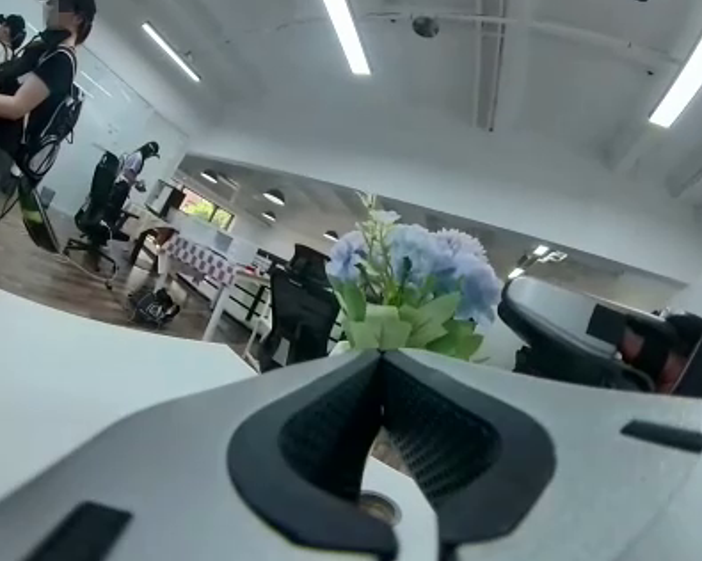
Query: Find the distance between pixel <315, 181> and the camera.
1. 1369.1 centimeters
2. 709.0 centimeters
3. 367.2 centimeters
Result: 3.
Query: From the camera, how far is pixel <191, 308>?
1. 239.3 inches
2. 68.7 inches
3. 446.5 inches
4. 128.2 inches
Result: 4.
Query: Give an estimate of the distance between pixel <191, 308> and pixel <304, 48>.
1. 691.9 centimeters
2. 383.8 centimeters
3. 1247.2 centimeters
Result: 2.
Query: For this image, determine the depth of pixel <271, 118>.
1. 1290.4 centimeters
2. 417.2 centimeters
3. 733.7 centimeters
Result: 2.
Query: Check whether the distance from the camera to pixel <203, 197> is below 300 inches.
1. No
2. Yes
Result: 2.
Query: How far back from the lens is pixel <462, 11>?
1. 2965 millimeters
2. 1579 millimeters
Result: 2.
